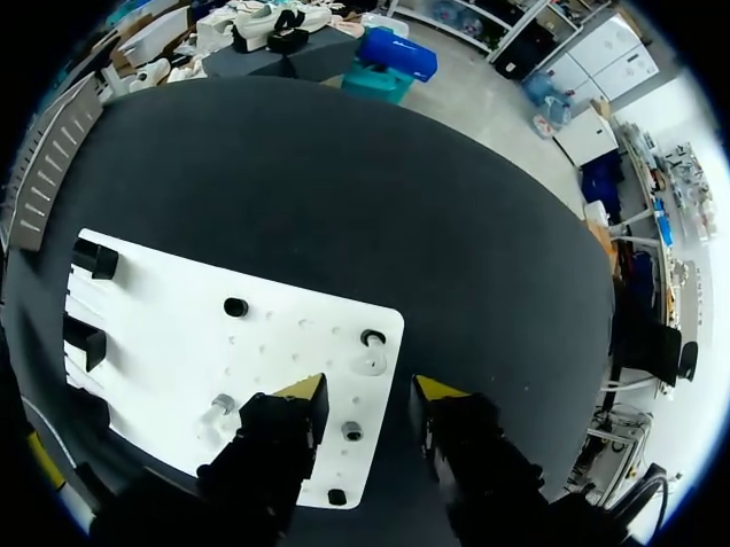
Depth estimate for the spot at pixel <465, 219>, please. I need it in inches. 7.0
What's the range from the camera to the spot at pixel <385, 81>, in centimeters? 75.4
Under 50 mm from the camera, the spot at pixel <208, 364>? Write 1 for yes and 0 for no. 0
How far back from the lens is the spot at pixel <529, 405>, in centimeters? 17.0
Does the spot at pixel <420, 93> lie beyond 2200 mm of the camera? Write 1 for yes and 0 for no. 0
